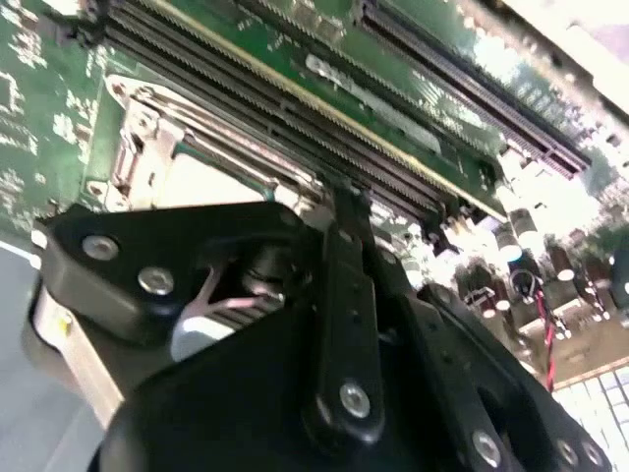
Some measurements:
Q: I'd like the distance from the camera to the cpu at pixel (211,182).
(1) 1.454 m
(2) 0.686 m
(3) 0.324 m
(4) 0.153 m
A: 4
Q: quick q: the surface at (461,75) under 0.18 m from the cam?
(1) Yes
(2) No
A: 1
